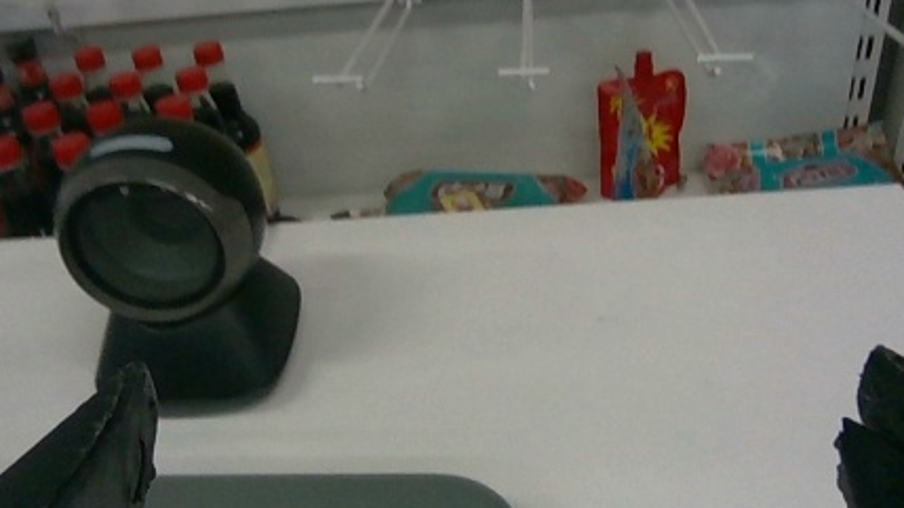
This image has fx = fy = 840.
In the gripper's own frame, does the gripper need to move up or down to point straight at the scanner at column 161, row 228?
down
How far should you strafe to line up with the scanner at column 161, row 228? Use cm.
left: 12.9
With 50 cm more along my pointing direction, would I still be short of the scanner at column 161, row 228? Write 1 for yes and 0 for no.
0
